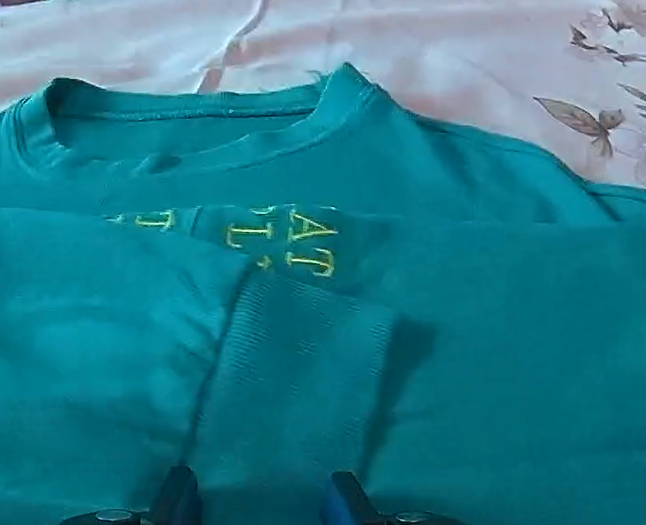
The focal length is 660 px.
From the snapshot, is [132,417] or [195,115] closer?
[132,417]

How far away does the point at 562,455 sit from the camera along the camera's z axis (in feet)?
0.535

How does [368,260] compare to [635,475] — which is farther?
[368,260]

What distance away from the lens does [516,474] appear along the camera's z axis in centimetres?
15.9

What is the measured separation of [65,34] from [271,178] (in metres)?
0.253

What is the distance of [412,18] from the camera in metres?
0.399

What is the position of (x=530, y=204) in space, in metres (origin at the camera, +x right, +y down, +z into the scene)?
(0.080, -0.023, 0.249)

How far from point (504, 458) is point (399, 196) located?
11.8 cm

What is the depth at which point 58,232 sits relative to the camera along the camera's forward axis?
22.7cm

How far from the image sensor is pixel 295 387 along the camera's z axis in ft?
0.583

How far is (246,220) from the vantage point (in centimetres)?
23.5

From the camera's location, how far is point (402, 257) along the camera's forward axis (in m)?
0.224

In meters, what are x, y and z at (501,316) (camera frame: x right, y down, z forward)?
(0.056, 0.016, 0.202)

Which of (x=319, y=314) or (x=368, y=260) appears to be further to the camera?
(x=368, y=260)

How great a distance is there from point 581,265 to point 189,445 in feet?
0.472

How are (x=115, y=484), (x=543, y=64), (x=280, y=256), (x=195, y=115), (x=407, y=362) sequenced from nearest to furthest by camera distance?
(x=115, y=484) < (x=407, y=362) < (x=280, y=256) < (x=195, y=115) < (x=543, y=64)

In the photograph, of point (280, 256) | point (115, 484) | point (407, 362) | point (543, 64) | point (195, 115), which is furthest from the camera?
point (543, 64)

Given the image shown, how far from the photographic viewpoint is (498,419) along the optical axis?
0.568 feet

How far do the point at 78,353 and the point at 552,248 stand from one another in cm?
16.2

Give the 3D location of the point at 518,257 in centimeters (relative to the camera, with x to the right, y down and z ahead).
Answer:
(6.7, -0.3, 22.3)

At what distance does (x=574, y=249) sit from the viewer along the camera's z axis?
0.739 ft

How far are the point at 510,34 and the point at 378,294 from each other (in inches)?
10.09

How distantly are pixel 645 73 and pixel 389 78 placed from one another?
0.520ft
